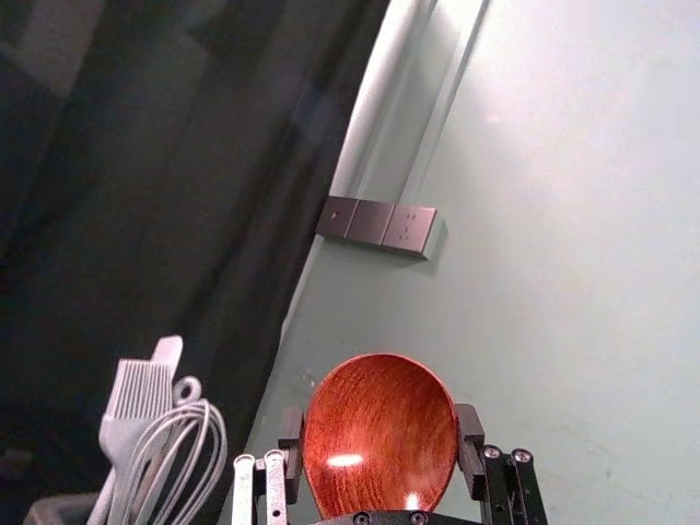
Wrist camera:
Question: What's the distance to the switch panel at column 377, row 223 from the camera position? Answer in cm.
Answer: The switch panel at column 377, row 223 sits about 82 cm away.

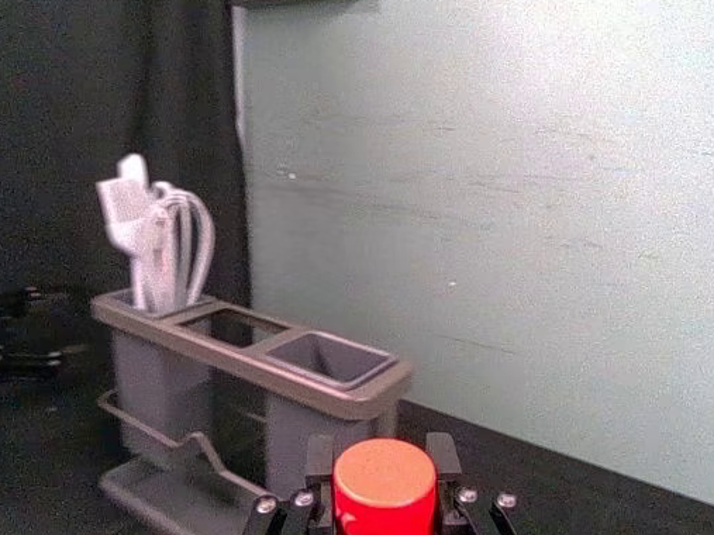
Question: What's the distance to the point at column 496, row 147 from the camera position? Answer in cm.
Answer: The point at column 496, row 147 sits about 79 cm away.

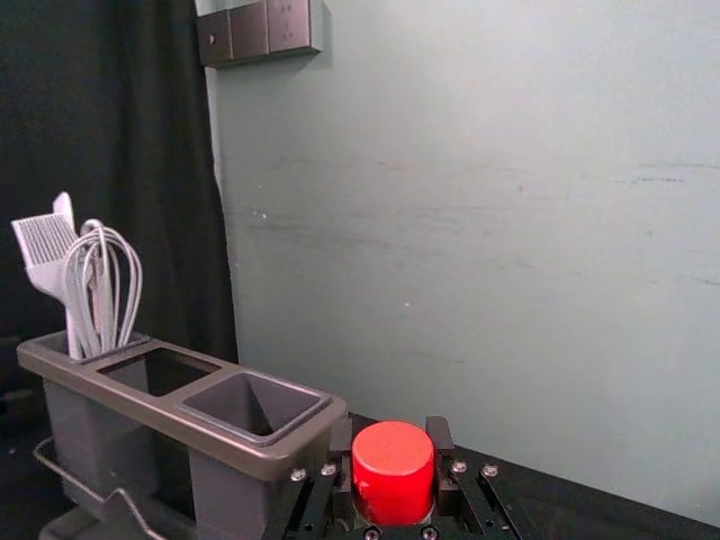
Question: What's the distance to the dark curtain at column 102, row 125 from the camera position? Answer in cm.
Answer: The dark curtain at column 102, row 125 sits about 78 cm away.

